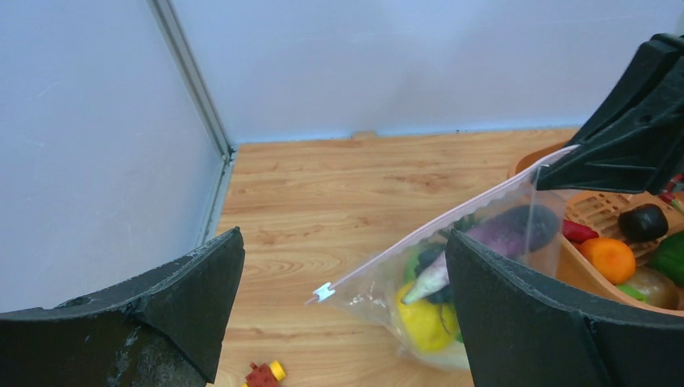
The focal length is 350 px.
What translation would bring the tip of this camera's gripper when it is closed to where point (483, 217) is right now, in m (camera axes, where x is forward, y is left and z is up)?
(0.114, -0.104, 0.002)

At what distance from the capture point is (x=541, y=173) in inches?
10.64

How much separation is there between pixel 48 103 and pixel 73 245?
163 millimetres

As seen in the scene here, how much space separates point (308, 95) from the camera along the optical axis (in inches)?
29.90

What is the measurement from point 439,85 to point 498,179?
23.7cm

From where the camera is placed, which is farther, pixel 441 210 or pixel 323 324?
pixel 441 210

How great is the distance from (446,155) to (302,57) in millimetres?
368

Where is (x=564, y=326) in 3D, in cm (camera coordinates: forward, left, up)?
(7.0, -4.4, -2.6)

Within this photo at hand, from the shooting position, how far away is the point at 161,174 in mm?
594

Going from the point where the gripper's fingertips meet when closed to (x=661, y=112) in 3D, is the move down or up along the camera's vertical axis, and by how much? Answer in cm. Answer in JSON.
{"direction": "up", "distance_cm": 7.3}

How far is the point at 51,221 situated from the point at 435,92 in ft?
2.28

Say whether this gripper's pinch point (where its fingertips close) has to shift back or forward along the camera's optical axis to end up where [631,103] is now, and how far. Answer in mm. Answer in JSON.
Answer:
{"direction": "forward", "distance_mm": 95}

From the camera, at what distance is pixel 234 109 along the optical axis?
78.1 centimetres

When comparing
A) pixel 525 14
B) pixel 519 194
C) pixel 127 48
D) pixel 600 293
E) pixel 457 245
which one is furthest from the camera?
pixel 525 14

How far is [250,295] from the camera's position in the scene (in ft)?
1.92

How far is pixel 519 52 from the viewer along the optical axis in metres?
0.70

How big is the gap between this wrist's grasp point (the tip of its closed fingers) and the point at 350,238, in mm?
500

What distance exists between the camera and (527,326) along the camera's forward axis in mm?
84

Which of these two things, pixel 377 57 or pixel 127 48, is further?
pixel 377 57

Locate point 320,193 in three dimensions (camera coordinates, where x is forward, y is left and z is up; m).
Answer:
(0.721, 0.057, 0.008)

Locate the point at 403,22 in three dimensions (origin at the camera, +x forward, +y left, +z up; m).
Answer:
(0.647, -0.103, 0.327)

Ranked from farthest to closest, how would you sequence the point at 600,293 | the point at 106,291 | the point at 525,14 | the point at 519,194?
the point at 525,14 > the point at 600,293 > the point at 519,194 > the point at 106,291

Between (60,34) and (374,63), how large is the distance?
50.3cm

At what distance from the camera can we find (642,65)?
23.9 centimetres

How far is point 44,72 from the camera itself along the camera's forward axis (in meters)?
0.38

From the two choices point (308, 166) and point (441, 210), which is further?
point (308, 166)

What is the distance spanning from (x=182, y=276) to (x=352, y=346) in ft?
1.56
